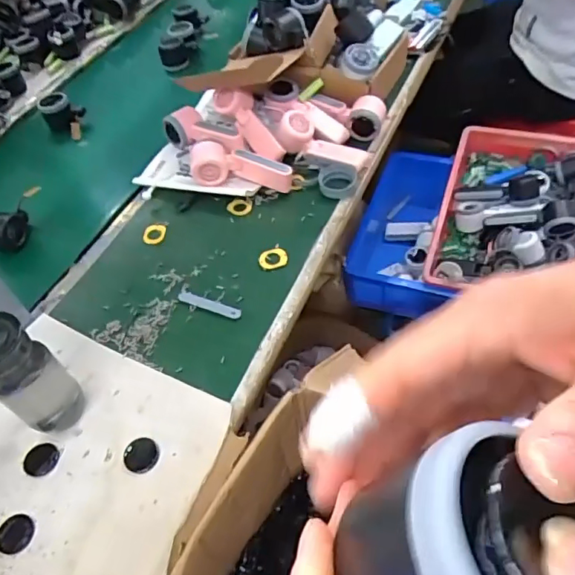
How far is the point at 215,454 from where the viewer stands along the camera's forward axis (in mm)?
563

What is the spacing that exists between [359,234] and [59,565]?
3.163 ft

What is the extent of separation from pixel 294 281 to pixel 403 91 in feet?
1.637

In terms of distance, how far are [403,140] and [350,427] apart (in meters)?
1.651

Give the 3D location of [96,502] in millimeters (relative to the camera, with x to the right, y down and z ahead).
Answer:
(-200, 226, 551)

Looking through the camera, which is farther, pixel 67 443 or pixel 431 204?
pixel 431 204

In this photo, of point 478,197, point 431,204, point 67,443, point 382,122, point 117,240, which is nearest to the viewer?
point 67,443

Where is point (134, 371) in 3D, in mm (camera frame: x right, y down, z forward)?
(-190, 105, 652)

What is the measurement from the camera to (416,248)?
1193mm

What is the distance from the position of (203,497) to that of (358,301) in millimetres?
705

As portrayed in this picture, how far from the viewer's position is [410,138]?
5.453ft

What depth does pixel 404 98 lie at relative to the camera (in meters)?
0.983

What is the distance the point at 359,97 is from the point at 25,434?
70.6 centimetres

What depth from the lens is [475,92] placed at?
133.8 cm

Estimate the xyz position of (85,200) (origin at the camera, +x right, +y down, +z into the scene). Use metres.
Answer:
(-0.509, -0.220, 1.324)

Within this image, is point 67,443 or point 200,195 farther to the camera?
point 200,195

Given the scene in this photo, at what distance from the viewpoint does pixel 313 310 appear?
48.63 inches

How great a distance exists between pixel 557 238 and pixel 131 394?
0.856 metres

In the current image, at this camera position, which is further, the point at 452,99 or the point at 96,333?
the point at 452,99

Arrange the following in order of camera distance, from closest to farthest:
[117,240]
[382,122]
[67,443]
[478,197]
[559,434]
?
[559,434] → [67,443] → [117,240] → [382,122] → [478,197]

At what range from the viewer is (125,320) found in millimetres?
707

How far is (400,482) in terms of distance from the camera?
0.155 meters

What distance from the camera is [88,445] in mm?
593
